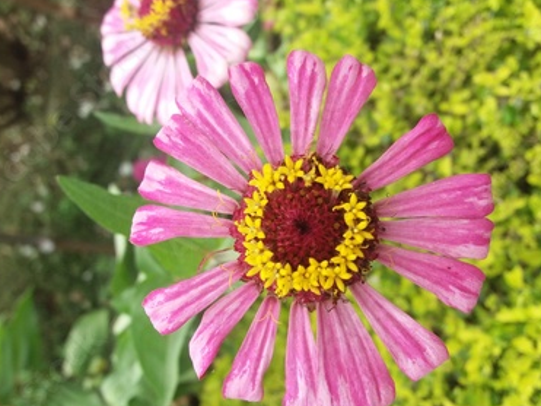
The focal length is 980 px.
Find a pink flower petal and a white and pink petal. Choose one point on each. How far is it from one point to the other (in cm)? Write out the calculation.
Pink flower petal: at (349, 367), depth ≈ 18.2 cm
White and pink petal: at (442, 199), depth ≈ 17.7 cm
Offset across the image ≈ 3.5 cm
Depth offset = 18.2 - 17.7 = 0.5 cm
Straight-line distance = sqrt(offset across the image^2 + depth offset^2) = sqrt(3.5^2 + 0.5^2) = 3.5 cm
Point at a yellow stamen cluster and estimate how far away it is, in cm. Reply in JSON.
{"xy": [315, 267], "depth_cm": 18.1}
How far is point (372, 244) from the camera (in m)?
0.186
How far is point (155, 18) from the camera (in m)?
0.227
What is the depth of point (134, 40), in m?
0.238
